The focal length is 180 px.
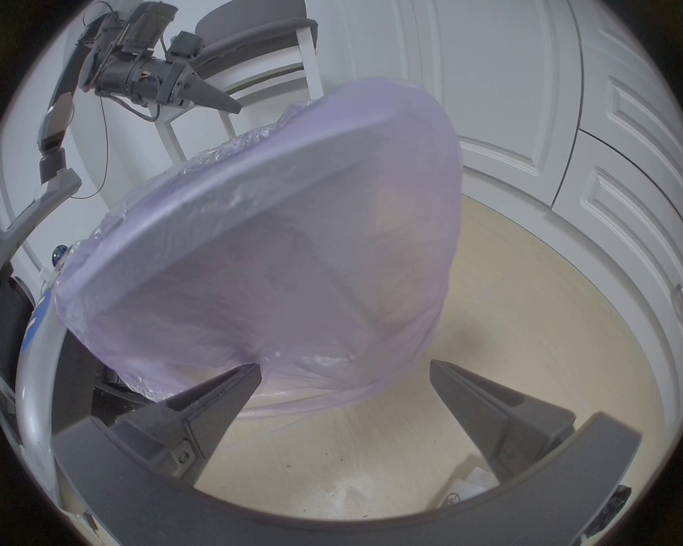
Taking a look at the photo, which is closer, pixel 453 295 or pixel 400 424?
pixel 400 424

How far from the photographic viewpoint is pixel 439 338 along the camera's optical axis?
227 mm

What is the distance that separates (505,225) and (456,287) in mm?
257

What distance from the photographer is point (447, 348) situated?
21.6 centimetres

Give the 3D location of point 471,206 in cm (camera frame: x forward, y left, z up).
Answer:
(41.0, -34.4, 17.8)

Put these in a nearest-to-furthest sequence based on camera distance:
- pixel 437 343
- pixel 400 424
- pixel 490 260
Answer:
pixel 400 424
pixel 437 343
pixel 490 260

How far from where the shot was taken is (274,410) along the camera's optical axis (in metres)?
0.197

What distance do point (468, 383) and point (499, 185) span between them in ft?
1.659

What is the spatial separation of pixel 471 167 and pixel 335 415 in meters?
0.592

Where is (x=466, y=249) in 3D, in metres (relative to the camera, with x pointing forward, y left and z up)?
(0.319, -0.246, 0.048)

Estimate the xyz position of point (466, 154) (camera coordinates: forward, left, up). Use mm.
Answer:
(367, -322, 308)

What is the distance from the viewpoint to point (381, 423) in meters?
0.174

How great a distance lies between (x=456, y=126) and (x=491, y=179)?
165 mm

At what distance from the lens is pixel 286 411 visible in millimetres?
196

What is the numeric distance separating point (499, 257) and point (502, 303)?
4.22 inches

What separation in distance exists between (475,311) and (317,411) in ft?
0.858

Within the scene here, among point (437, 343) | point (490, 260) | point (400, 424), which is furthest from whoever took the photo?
point (490, 260)

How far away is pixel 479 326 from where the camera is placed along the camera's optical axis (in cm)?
22.2

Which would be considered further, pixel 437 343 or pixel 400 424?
pixel 437 343

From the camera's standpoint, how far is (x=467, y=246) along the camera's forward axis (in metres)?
0.322

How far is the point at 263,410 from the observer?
7.78 inches

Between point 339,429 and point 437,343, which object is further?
point 437,343

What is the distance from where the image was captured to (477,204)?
1.347 feet
